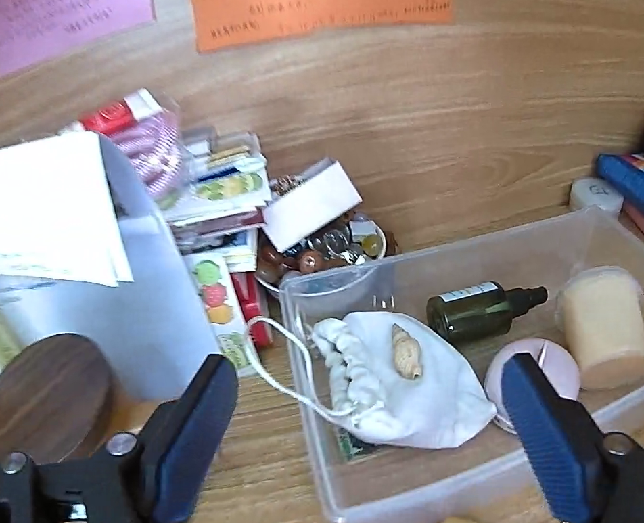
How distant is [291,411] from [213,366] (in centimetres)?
18.6

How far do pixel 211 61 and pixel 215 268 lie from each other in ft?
0.531

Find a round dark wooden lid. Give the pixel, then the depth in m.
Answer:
(47, 402), 0.158 m

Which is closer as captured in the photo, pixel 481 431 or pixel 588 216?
pixel 481 431

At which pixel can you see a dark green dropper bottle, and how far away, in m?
(479, 312), 0.270 m

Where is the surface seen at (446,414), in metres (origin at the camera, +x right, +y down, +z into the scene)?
(0.069, 0.088, 0.219)

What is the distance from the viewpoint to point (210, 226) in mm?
247

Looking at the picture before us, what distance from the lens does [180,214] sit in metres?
0.236

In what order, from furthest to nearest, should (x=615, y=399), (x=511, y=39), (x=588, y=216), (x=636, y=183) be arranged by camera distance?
(x=636, y=183)
(x=511, y=39)
(x=588, y=216)
(x=615, y=399)

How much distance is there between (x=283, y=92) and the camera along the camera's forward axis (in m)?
0.314

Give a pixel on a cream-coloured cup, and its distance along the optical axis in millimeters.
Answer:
(605, 328), 214 millimeters

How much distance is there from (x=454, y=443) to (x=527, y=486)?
0.055 m

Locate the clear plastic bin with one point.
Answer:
(425,484)

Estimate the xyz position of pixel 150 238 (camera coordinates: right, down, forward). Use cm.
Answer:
(-9.6, -1.2, 21.8)

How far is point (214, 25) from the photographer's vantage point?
271 mm

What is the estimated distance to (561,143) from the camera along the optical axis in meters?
0.382

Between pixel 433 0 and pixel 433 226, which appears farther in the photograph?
pixel 433 226

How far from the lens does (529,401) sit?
0.292ft

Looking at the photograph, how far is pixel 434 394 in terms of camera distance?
0.713ft

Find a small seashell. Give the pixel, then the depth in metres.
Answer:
(407, 352), 0.233 metres

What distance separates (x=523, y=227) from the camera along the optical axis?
11.02 inches

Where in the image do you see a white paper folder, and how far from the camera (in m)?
(101, 274), 0.172 m

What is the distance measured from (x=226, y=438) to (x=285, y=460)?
4.5 centimetres
